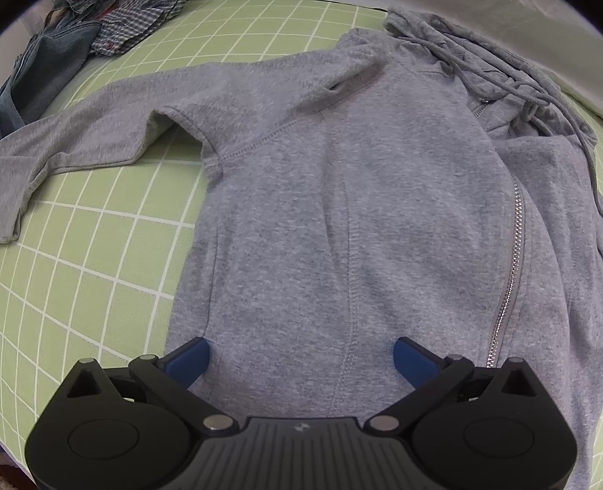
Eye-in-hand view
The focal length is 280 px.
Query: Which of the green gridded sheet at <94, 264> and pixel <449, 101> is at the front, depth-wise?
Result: the green gridded sheet at <94, 264>
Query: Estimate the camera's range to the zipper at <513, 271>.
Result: approx. 14.7 centimeters
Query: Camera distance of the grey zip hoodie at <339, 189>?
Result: approx. 17.1 centimeters
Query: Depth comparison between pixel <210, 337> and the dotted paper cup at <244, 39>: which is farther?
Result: I don't see a dotted paper cup.
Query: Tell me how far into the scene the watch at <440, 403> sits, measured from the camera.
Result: This image doesn't seem to have a watch in it.
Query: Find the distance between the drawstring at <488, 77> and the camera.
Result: approx. 20.6 centimeters
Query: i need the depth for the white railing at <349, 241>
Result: I can't spot any white railing.
